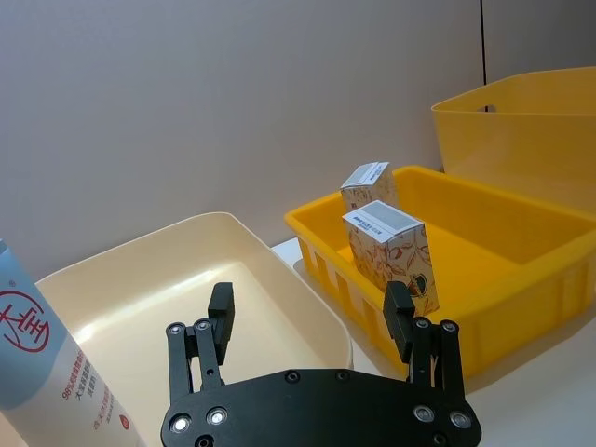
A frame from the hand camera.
In this picture, how far from the camera is pixel (239, 209)?
A) 13.3 centimeters
B) 25.5 centimeters
C) 7.0 centimeters
D) 48.6 centimeters

D

Estimate the camera's range to pixel (393, 220).
A) 48.9 centimeters
B) 14.7 centimeters
C) 8.1 centimeters
D) 26.8 centimeters

D

Pixel (421, 213) and pixel (509, 66): which one is nearer to the camera?
A) pixel (421, 213)
B) pixel (509, 66)

A

Camera-to-pixel (554, 314) range?
A) 26.0 centimeters
B) 15.7 centimeters
C) 42.9 centimeters

A

Which lies at a shorter distance from the camera: pixel (277, 147) or pixel (141, 354)?
A) pixel (277, 147)
B) pixel (141, 354)

B

